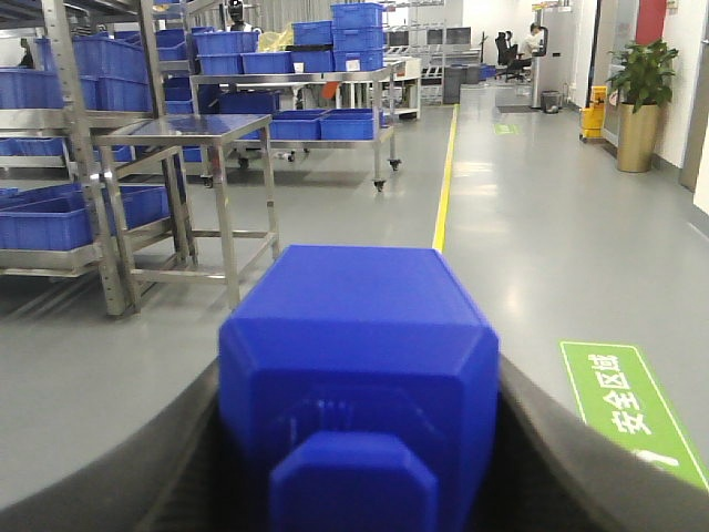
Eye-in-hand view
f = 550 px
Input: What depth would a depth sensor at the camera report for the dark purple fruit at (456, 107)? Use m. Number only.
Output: not found
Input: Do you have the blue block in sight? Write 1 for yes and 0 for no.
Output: 1
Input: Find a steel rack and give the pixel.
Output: (94, 166)
